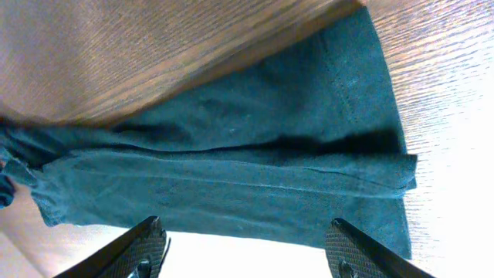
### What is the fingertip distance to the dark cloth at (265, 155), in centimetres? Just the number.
7.5

